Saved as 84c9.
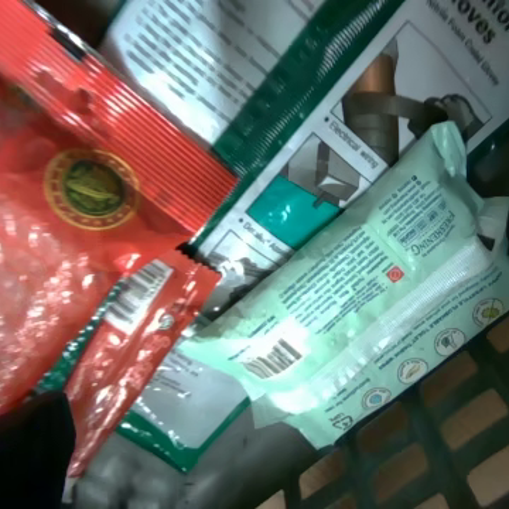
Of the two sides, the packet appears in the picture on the right.
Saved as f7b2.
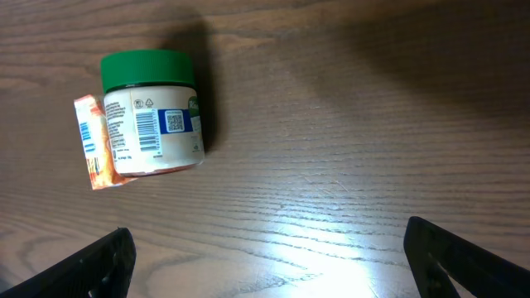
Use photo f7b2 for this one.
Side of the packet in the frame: left.
